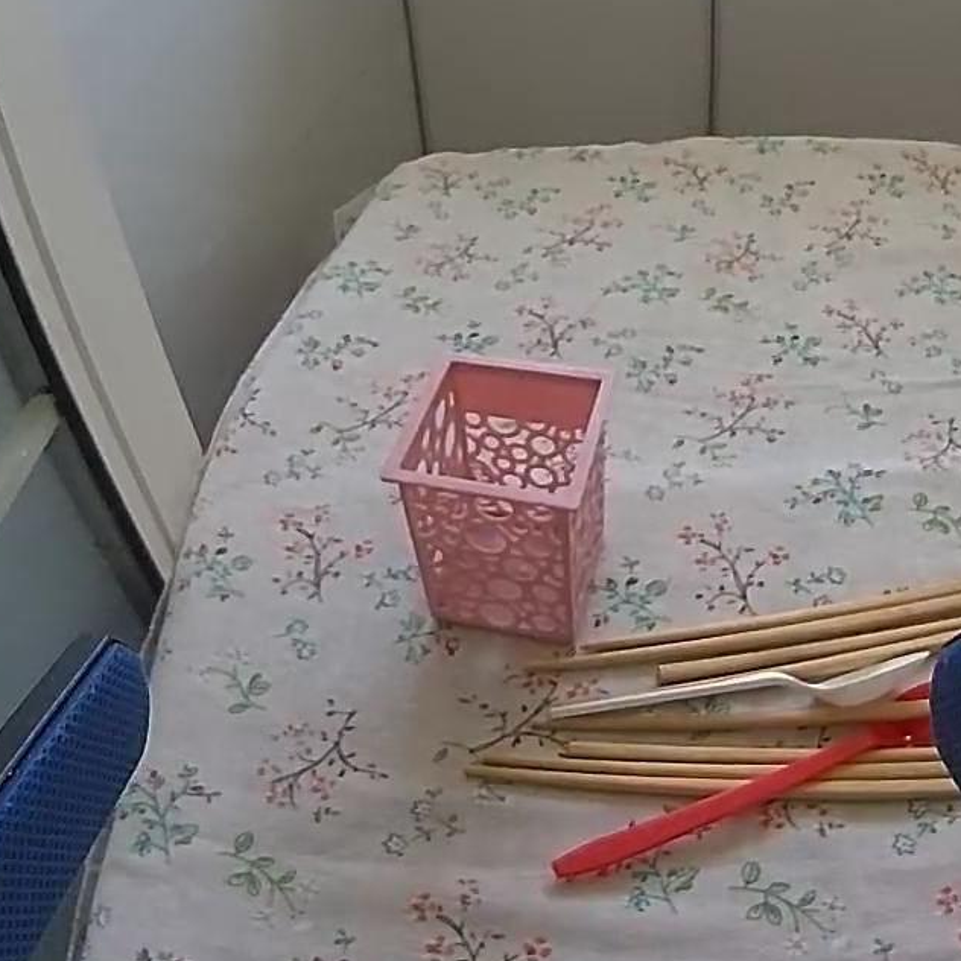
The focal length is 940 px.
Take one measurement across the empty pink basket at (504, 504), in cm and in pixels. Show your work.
Actual span ≈ 12.0 cm
Opposite edges: (480, 628), (508, 360)
Span in pixels = √((508 − 480)² + (628 − 360)²) = 269 px
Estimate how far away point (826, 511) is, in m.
0.46
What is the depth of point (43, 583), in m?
0.35
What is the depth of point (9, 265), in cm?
31.9
